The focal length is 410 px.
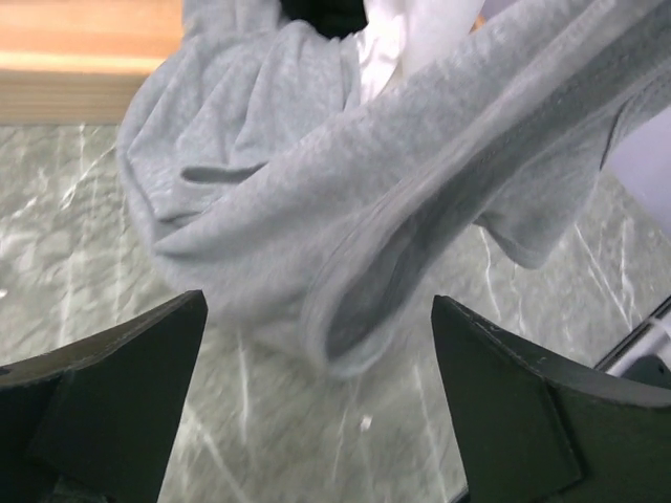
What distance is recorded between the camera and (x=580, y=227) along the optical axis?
0.429m

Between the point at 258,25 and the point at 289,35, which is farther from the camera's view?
the point at 258,25

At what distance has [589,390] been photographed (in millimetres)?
66

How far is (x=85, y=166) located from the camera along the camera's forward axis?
0.299 metres

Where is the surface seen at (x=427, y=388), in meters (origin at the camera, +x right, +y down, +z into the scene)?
(0.069, 0.099, 0.303)

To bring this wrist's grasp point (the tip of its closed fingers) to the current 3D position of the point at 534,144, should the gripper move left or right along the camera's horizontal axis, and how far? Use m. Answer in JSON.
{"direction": "right", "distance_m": 0.070}

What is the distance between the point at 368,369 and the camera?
29.7 cm

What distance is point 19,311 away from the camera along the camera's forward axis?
0.247 m

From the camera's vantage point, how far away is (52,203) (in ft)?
0.920

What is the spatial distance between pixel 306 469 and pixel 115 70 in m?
0.301

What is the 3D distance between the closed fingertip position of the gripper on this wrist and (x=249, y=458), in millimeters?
155

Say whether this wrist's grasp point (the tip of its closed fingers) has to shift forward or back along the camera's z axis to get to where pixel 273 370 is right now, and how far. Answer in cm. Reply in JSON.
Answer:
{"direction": "forward", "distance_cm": 12.7}

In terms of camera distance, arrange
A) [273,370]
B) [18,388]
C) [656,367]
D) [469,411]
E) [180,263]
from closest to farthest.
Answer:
[18,388], [469,411], [180,263], [273,370], [656,367]

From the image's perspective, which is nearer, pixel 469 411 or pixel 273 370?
pixel 469 411

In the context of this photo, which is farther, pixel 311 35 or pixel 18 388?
pixel 311 35

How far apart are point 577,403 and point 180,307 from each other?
0.106 metres

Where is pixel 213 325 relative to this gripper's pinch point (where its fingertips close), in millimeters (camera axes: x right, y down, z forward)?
(-76, 31, 128)

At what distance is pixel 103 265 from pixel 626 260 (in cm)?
48.9

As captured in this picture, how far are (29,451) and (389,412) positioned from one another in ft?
0.826

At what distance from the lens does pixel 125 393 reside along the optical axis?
94mm

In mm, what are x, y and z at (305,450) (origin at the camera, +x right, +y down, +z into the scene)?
(-18, 126, 262)

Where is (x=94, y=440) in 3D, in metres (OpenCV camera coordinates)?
(-0.049, 0.038, 0.082)

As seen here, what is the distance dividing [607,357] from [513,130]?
331mm

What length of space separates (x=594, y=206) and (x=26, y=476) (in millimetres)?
521

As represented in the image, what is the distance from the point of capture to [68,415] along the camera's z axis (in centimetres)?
7.4

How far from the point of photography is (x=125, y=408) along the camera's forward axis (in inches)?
3.70

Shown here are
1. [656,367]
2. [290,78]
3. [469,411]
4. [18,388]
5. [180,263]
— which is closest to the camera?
[18,388]
